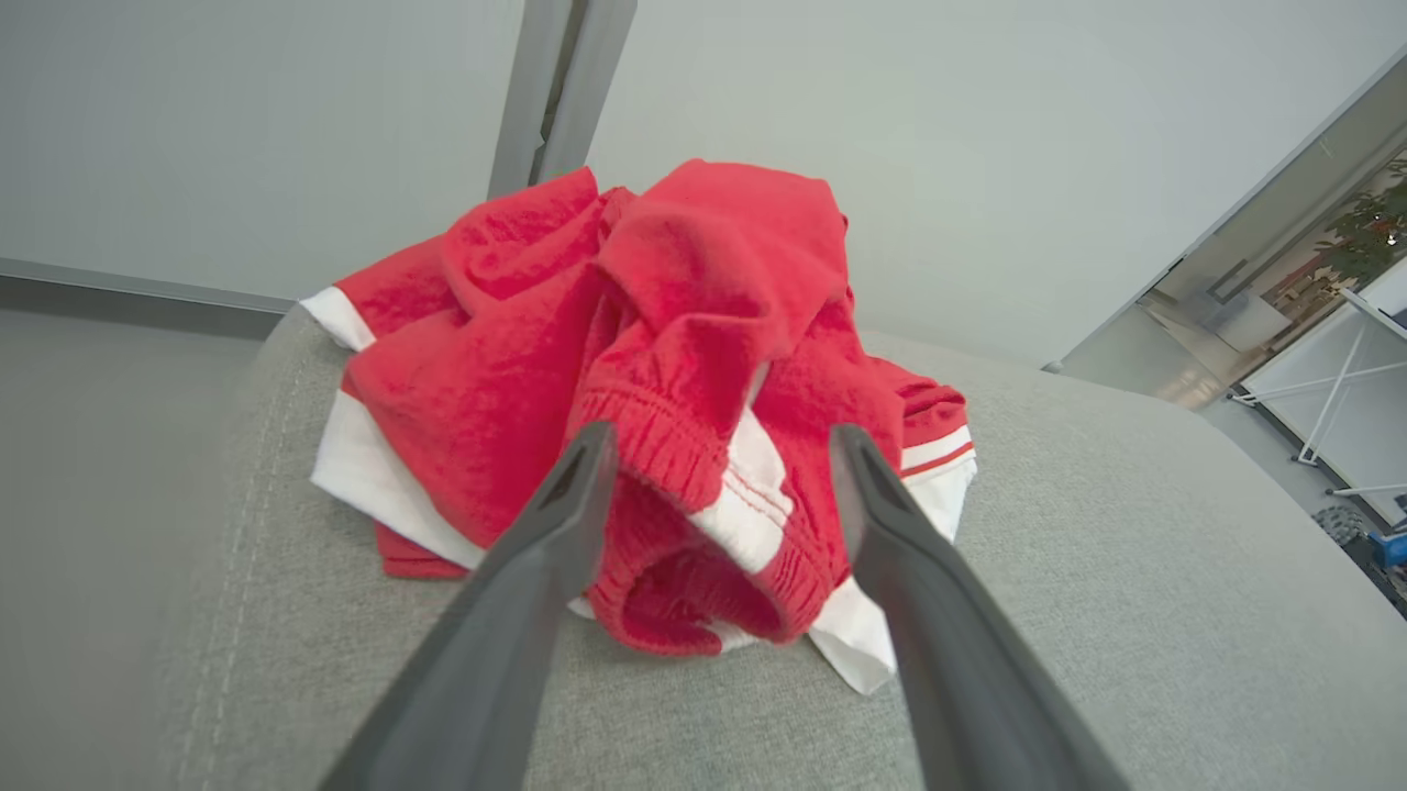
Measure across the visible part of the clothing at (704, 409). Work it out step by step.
True size ≈ 26.4 cm
Edge pixels: (345, 344), (973, 459)
Size in the image = sqrt((973 - 345)^2 + (459 - 344)^2) = 638 px
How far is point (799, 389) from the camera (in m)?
0.15
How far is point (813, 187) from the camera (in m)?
0.21
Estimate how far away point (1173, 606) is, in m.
0.30
